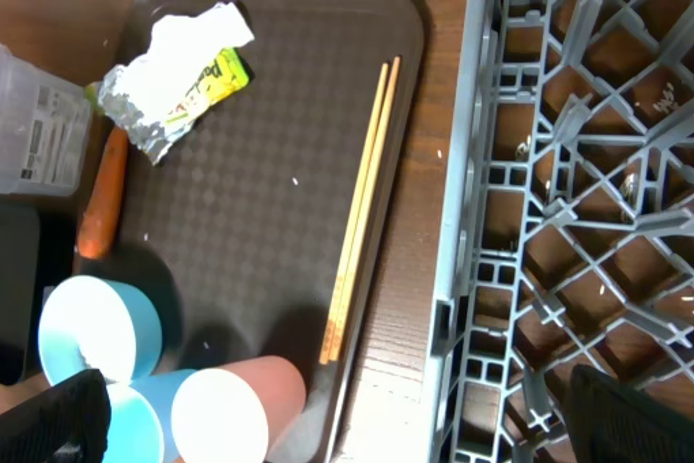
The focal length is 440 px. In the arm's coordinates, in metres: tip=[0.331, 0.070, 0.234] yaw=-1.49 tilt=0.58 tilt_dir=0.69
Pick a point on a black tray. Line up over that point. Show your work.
Black tray: at (237, 210)
Spot straight below the gripper: (438, 319)
Gap right in the image ≈ -0.188 m
Gap up in the image ≈ 0.073 m
Image right, in the arm's axes = (cos(yaw), sin(yaw)) = (cos(-1.49), sin(-1.49)) = (0.081, -0.997)
Image up, in the arm's axes = (-sin(yaw), cos(yaw)) = (0.997, 0.081)
Move = gap right × image right + gap up × image up = -0.188 × (0.081, -0.997) + 0.073 × (0.997, 0.081) = (0.058, 0.193) m
New position = tip + move = (0.331, 0.070) + (0.058, 0.193) = (0.389, 0.263) m
Distance to move = √(0.058² + 0.193²) = 0.202 m
Lined up to begin with (within 0.02 m)? 0.202 ≥ 0.02, so no
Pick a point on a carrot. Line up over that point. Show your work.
Carrot: at (104, 206)
Spot straight below the gripper: (438, 319)
Gap right in the image ≈ -0.325 m
Gap up in the image ≈ 0.079 m
Image right, in the arm's axes = (cos(yaw), sin(yaw)) = (cos(-1.49), sin(-1.49)) = (0.081, -0.997)
Image up, in the arm's axes = (-sin(yaw), cos(yaw)) = (0.997, 0.081)
Move = gap right × image right + gap up × image up = -0.325 × (0.081, -0.997) + 0.079 × (0.997, 0.081) = (0.052, 0.330) m
New position = tip + move = (0.331, 0.070) + (0.052, 0.330) = (0.383, 0.400) m
Distance to move = √(0.052² + 0.330²) = 0.334 m
Lined up to begin with (within 0.02 m)? 0.334 ≥ 0.02, so no
